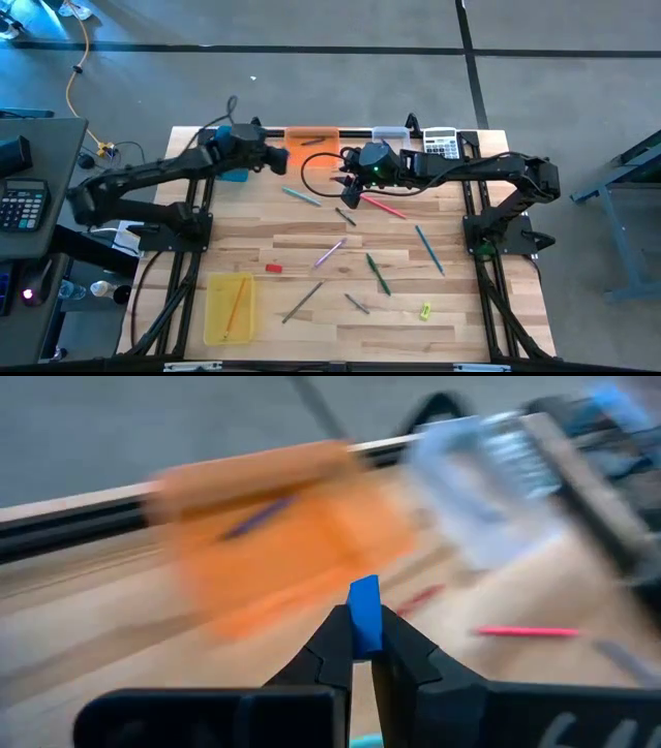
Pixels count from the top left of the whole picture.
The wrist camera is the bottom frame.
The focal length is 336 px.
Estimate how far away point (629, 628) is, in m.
0.465
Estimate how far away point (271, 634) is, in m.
0.269
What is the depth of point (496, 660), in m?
0.346
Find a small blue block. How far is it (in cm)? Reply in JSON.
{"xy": [364, 597], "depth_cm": 9.5}
